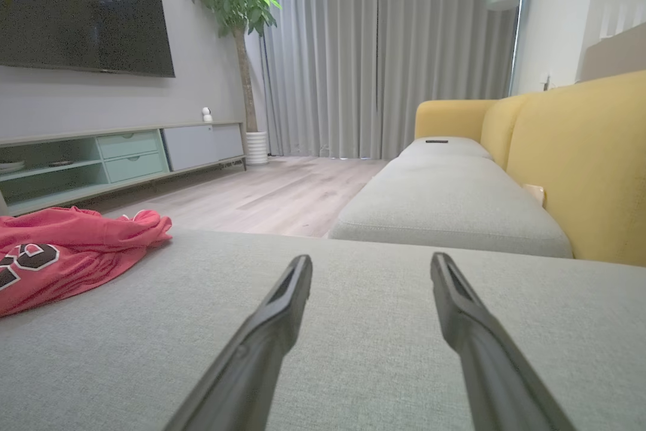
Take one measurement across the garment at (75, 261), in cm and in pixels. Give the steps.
Actual size ≈ 11.2 cm
Opposite edges: (61, 208), (83, 292)
Size in the image = sqrt((83 - 61)^2 + (292 - 208)^2) = 87 px
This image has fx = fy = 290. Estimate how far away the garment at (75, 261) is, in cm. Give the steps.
Depth = focal length * actual size / size in the image = 290 * 11.2 / 87 = 37.3 cm
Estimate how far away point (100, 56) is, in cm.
192.8
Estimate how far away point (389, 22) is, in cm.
328.3
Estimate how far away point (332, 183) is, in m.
2.59
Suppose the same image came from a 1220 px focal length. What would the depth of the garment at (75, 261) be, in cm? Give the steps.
Depth = focal length * actual size / size in the image = 1220 * 11.2 / 87 = 157.1 cm
